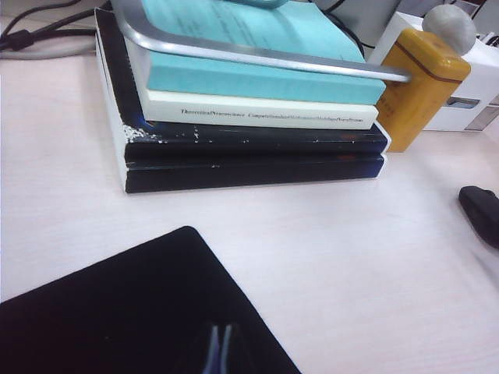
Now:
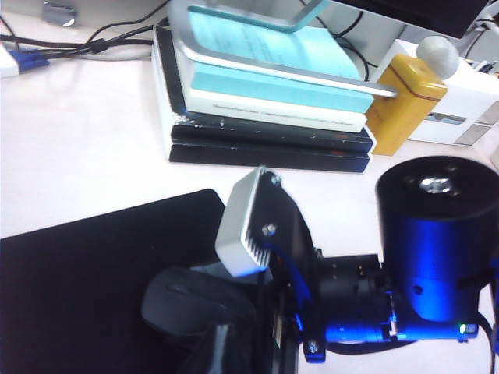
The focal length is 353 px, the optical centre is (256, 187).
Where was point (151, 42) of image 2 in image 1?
[94, 31]
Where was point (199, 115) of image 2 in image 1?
[162, 126]
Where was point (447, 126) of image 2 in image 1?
[460, 111]
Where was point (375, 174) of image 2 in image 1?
[390, 178]
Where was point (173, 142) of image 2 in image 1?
[129, 168]
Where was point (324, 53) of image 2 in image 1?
[317, 32]
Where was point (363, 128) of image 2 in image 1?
[374, 124]
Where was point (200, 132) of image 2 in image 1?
[167, 148]
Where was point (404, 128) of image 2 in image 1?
[419, 118]
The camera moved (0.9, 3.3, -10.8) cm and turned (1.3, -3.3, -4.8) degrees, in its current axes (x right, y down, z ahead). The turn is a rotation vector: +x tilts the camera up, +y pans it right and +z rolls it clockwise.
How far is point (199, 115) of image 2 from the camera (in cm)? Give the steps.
In image 1: (162, 126)
Lens distortion: small
Without the rotation = (162, 126) rotated by (-1.3, 3.3, 4.8) degrees = (189, 128)
Disparity in y = 128 - 115 = 13 px
Pixels from centre = 128 - 187 = -59 px
Depth = (focal length * move down - pixels from centre * move ahead) / disparity = (353 * 3.3 - (-59) * (-10.8)) / 13 = (1164.9 - 637.2) / 13 = 527.7 / 13 = 40.6 cm
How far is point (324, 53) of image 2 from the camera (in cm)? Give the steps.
In image 1: (317, 32)
Lens distortion: small
Without the rotation = (317, 32) rotated by (-1.3, 3.3, 4.8) degrees = (350, 46)
Disparity in x = 350 - 324 = 26 px
Pixels from centre = 350 - 256 = 94 px
Depth = (focal length * move right - pixels from centre * move ahead) / disparity = (353 * 0.9 - 94 * (-10.8)) / 26 = (317.7 - (-1015.2)) / 26 = 1332.9 / 26 = 51.3 cm
